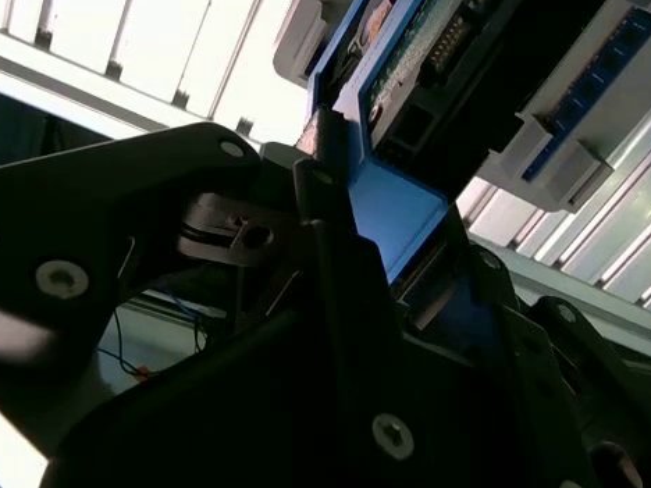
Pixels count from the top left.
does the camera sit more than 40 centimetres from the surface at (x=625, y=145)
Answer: no
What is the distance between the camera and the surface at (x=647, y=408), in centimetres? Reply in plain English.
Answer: The surface at (x=647, y=408) is at a depth of 10.0 centimetres.
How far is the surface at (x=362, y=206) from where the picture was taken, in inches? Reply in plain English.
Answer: In camera coordinates, the surface at (x=362, y=206) has a depth of 5.1 inches.
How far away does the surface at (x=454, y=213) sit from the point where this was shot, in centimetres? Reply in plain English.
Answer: The distance between the lens and the surface at (x=454, y=213) is 13.6 centimetres.
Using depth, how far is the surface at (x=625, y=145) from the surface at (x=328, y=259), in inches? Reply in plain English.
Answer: The estimated distance from the surface at (x=328, y=259) to the surface at (x=625, y=145) is 12.3 inches.
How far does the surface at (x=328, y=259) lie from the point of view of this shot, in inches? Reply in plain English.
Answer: The camera sees the surface at (x=328, y=259) at a depth of 3.4 inches.
